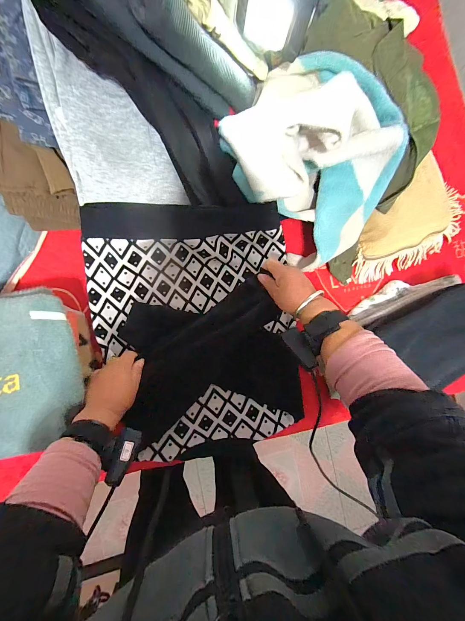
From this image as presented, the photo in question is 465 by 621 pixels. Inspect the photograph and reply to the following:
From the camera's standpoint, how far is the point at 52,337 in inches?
15.98

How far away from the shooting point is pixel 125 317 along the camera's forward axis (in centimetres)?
51.7

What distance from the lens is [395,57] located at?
1.512 ft

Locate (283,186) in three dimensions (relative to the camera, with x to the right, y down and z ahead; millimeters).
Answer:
(89, -218, 452)

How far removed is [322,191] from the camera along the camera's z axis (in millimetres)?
505

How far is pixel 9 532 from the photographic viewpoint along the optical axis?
21.7 cm

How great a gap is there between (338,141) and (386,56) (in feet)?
0.750

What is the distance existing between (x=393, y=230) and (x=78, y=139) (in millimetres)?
618

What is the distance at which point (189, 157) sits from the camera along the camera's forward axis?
435 millimetres

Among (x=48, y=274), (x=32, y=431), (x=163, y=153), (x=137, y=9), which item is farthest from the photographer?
(x=48, y=274)

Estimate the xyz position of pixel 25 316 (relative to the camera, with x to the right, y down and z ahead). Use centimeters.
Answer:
(-32.7, 0.9, 40.8)

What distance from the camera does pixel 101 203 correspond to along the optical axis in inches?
17.88

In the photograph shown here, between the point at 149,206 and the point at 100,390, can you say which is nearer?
the point at 100,390

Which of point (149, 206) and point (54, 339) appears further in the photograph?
point (149, 206)

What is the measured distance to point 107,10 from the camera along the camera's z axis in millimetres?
320

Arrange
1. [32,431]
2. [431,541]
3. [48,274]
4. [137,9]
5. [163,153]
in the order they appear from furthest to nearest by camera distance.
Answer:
1. [48,274]
2. [163,153]
3. [32,431]
4. [137,9]
5. [431,541]

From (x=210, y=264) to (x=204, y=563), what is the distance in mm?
458

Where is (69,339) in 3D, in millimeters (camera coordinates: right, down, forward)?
(-261, 47, 413)

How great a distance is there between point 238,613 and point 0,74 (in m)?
0.678

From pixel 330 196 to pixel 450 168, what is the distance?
466mm

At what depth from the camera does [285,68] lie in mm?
463

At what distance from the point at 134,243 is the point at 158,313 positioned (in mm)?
140
